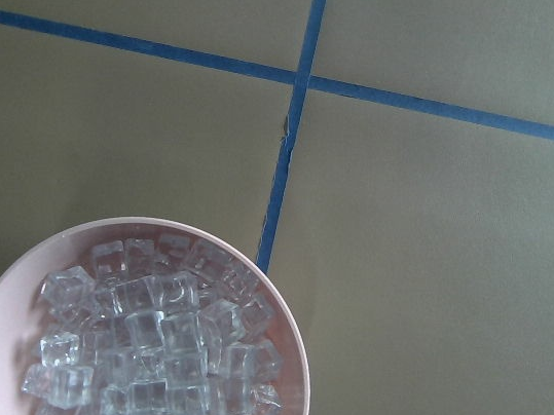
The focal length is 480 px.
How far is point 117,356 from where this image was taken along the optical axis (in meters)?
0.31

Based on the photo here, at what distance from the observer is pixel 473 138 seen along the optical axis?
0.36 meters

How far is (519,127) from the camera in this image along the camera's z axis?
0.36m

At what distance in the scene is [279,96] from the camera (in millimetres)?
363

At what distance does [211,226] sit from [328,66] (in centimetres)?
15.2

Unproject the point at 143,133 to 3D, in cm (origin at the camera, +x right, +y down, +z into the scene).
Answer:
(-10.2, -5.7, 36.5)

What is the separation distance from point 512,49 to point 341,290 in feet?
0.73

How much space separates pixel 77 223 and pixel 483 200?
1.027 feet

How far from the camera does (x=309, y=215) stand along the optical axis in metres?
0.37

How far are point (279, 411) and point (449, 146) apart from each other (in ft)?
0.75

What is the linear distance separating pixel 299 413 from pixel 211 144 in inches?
7.90

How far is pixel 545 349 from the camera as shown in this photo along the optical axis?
1.204 ft

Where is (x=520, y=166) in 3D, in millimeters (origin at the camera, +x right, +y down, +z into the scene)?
(186, -31, 362)

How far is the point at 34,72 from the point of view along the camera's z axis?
0.36 metres

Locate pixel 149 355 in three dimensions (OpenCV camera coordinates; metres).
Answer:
(-0.083, 0.097, 0.311)

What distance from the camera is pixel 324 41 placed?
361 mm

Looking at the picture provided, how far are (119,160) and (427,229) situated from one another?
0.794 feet

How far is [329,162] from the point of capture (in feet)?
1.20
